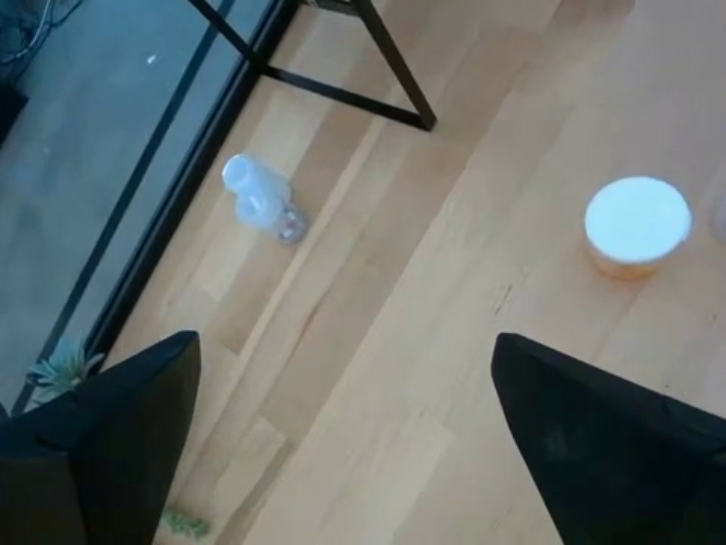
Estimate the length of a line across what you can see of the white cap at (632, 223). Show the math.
Actual size ~ 4.5 cm
Endpoints: (599, 190), (664, 255)
Apparent size = sqrt((664 - 599)**2 + (255 - 190)**2) = 92 px
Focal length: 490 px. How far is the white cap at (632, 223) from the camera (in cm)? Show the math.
Distance = focal length * actual size / apparent size = 490 * 4.5 / 92 = 24.0 cm
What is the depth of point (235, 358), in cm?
44.2
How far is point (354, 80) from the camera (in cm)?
44.1
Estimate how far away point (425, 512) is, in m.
0.332
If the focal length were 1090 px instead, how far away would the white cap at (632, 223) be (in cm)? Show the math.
Distance = focal length * actual size / apparent size = 1090 * 4.5 / 92 = 53.3 cm
